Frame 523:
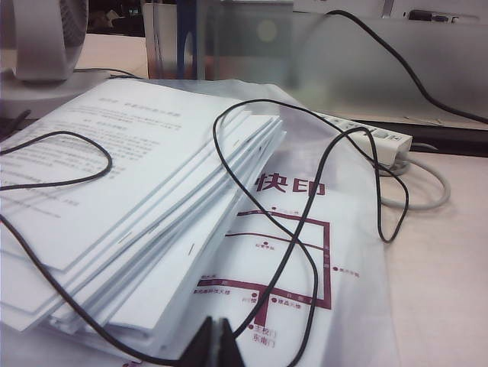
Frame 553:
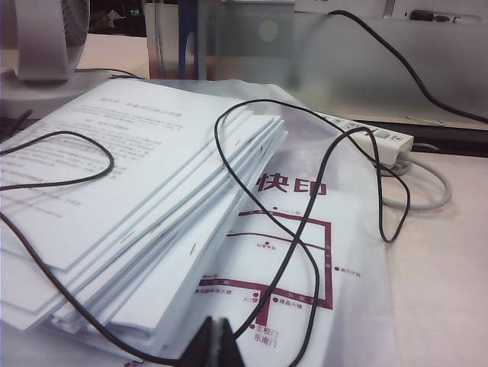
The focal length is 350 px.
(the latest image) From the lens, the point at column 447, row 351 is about 247 millimeters away.
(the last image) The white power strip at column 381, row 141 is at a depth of 449 millimeters.
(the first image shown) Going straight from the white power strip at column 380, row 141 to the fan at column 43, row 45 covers 465 millimeters.
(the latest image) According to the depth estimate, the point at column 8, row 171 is 277 millimeters from the camera.
